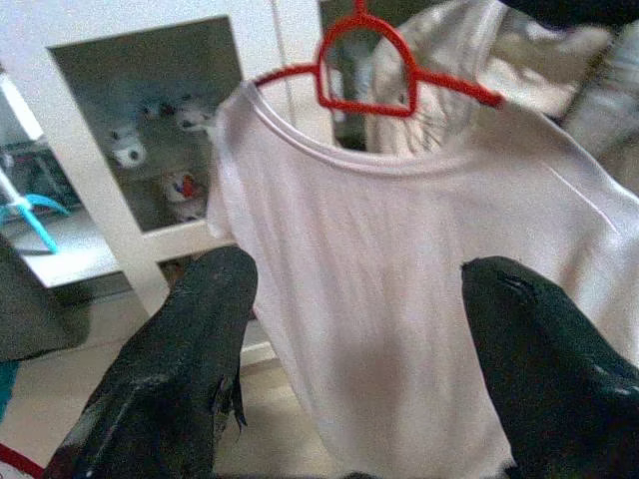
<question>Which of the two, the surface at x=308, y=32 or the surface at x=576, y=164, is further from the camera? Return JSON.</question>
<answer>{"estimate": "surface at x=308, y=32"}</answer>
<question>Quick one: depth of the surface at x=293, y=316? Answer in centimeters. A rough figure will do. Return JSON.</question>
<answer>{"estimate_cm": 49}</answer>
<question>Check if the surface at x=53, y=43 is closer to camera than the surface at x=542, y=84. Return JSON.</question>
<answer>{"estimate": false}</answer>
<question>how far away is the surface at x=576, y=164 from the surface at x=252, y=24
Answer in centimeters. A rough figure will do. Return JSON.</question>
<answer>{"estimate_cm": 46}</answer>
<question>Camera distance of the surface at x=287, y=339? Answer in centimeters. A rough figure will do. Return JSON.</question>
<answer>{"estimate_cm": 52}</answer>
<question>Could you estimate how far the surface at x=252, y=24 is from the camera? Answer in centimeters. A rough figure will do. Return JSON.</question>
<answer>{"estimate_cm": 55}</answer>
